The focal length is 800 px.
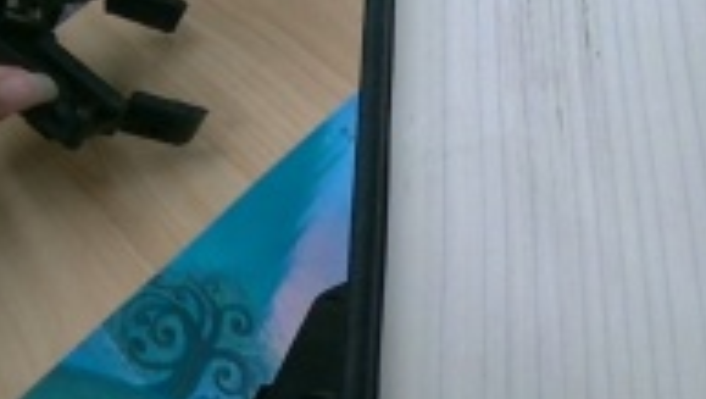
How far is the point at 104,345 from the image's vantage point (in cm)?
35.3

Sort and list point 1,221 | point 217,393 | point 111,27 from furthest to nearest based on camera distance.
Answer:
point 111,27 → point 1,221 → point 217,393

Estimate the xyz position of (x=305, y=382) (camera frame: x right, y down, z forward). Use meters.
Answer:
(-0.005, 0.019, 0.082)

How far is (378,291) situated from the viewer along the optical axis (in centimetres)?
7.8

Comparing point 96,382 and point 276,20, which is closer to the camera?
point 96,382

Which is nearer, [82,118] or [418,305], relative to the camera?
[418,305]

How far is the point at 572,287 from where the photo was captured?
7.5cm

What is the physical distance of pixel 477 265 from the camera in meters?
0.08

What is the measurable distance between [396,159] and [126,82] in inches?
17.26

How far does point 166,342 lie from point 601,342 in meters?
0.29

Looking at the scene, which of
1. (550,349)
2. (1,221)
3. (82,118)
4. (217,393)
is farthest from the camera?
(1,221)

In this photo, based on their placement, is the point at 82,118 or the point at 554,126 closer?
the point at 554,126

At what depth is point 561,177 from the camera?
0.08 metres

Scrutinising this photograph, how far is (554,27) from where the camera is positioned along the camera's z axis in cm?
8.9

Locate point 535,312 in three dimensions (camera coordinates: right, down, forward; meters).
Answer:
(0.018, 0.011, 0.074)

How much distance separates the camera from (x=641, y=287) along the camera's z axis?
0.07 metres

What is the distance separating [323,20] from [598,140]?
15.81 inches

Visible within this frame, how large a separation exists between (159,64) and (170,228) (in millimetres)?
119

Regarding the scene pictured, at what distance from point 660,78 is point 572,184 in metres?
0.02

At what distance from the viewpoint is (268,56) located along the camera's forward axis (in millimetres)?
469

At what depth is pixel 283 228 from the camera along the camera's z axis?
0.35 metres

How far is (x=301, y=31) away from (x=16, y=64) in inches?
5.96

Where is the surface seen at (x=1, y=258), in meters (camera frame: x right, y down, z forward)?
(-0.186, 0.033, 0.456)
